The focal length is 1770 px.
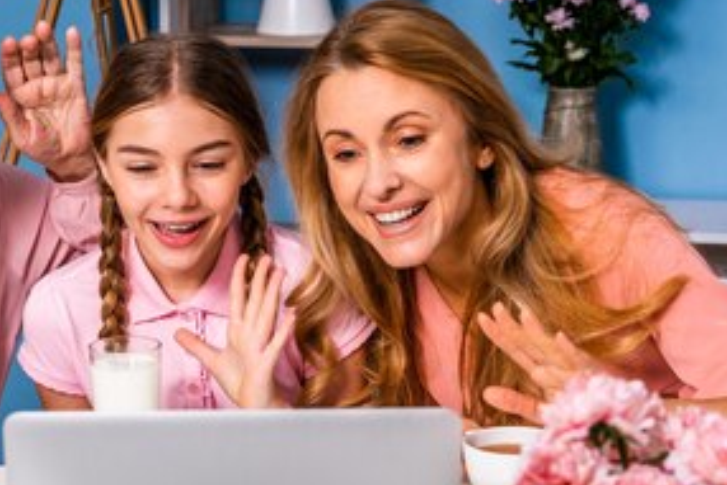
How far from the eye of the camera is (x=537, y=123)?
141 inches

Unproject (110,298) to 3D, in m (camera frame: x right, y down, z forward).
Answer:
(-0.29, 0.06, 2.00)

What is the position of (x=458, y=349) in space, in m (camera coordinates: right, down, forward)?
(0.11, 0.12, 2.00)

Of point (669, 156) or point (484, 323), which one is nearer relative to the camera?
point (484, 323)

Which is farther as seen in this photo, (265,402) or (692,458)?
(265,402)

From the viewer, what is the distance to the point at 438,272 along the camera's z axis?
6.70 feet

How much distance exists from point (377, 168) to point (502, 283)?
197mm

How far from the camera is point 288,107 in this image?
2.01 m

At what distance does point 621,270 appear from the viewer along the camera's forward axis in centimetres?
195

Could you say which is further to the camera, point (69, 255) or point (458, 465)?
point (69, 255)

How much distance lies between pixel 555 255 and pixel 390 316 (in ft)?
0.63

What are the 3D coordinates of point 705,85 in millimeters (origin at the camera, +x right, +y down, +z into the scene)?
(659, -305, 3510)

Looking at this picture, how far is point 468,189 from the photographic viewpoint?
6.39 ft

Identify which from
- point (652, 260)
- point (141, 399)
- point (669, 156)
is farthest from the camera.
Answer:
point (669, 156)

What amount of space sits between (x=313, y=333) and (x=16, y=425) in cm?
81

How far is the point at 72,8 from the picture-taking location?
11.0ft

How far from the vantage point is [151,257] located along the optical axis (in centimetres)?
202

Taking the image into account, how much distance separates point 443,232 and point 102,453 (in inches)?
31.5

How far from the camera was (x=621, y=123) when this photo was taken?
11.6 feet

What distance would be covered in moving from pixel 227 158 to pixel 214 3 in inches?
63.8

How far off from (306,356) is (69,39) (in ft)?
1.60

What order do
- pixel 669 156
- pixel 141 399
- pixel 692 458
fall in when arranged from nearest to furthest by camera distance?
pixel 692 458
pixel 141 399
pixel 669 156

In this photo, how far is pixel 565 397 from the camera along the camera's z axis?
1.09 meters
